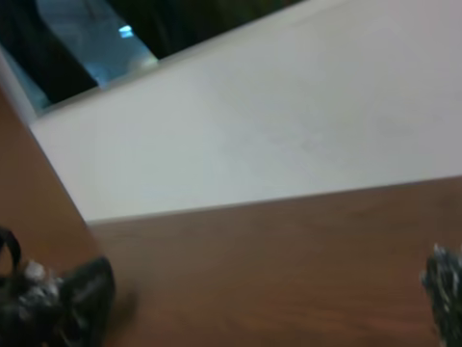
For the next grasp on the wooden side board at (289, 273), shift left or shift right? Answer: right
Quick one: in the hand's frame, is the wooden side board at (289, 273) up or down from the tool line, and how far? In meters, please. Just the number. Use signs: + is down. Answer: 0.262
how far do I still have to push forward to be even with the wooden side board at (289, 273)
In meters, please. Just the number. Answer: 0.293
